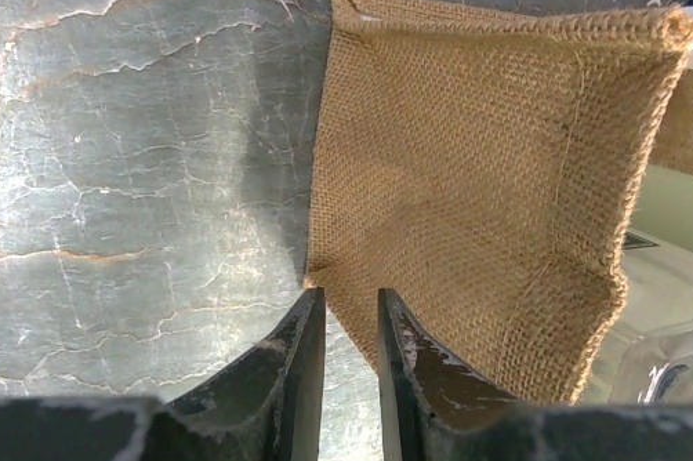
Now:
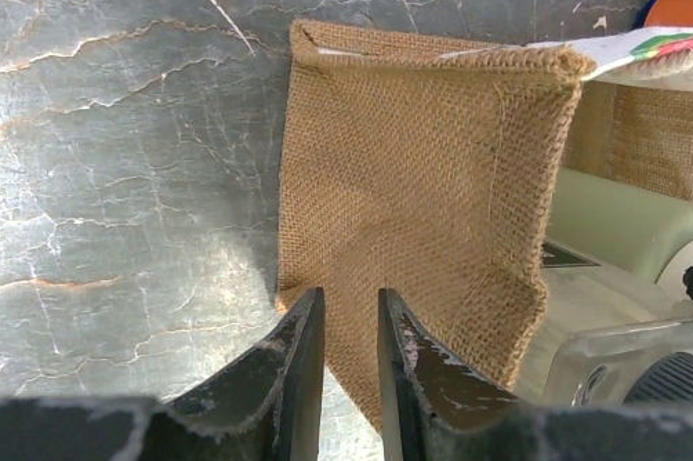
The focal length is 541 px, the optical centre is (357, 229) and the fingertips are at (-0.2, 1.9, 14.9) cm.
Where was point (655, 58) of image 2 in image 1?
out of view
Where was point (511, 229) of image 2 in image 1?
[586, 215]
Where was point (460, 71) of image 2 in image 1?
[536, 37]
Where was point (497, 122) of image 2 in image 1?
[573, 96]
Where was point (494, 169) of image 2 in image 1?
[566, 148]
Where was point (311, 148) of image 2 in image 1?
[348, 122]
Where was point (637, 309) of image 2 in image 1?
out of view
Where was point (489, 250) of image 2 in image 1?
[553, 237]
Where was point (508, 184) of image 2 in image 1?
[584, 165]
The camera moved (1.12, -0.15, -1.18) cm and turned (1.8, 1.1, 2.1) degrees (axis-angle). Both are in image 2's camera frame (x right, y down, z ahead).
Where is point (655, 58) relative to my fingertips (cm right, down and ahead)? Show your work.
In image 1: out of view, so can't triangulate
Depth: about 13.0 cm
Right of the camera = (x - centre x) * depth / focal length = (655 - 357) * 13.0 / 541 = 7.2 cm
Down from the camera = (y - centre y) * depth / focal length = (58 - 229) * 13.0 / 541 = -4.1 cm
From the fingertips = (right, down, depth) - fingertips = (7.2, -4.1, 13.0) - (-0.2, 1.9, 14.9) = (7.4, -6.0, -1.9) cm
Would the fingertips close on that exact spot? no
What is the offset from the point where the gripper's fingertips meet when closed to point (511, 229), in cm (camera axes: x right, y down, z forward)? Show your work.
In image 1: (586, 215)
Lens distortion: small
Corrected for the turn = (586, 215) rotated by (-1.8, -1.1, -2.1) degrees = (573, 224)
Disparity in x = 573 - 511 = 62 px
Pixels from centre = 573 - 357 = 216 px
Depth = (focal length * move right - pixels from centre * move ahead) / disparity = (541 * 1.12 - 216 * (-1.18)) / 62 = (605.92 - (-254.88)) / 62 = 860.8 / 62 = 13.9 cm
Right of the camera = (x - centre x) * depth / focal length = (511 - 357) * 13.9 / 541 = 4.0 cm
Down from the camera = (y - centre y) * depth / focal length = (229 - 229) * 13.9 / 541 = 0.0 cm
From the fingertips = (right, down, depth) - fingertips = (4.0, 0.0, 13.9) - (-0.2, 1.9, 14.9) = (4.2, -1.9, -1.0) cm
Would the fingertips close on that exact spot? no
